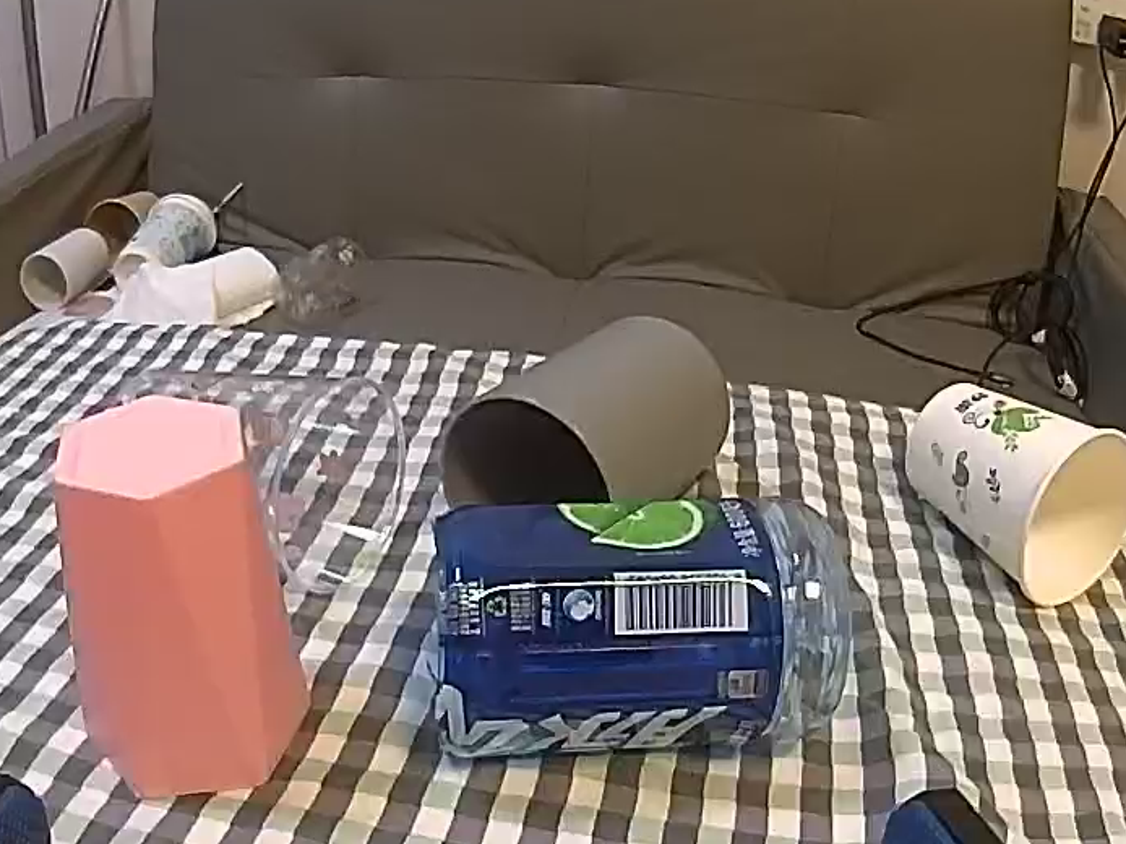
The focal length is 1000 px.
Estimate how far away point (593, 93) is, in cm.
110.0
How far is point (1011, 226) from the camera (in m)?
1.038
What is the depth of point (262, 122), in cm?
118.9
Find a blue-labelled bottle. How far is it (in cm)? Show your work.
Pixel: (674, 620)
Edge pixels: (636, 503), (646, 748)
Size in the image = √((646 - 636)² + (748 - 503)²) = 245 px
Actual size ≈ 6.6 cm
Distance = focal length × actual size / size in the image = 1000 × 6.6 / 245 = 26.9 cm
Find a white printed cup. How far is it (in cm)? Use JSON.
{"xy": [1042, 487], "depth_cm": 30.8}
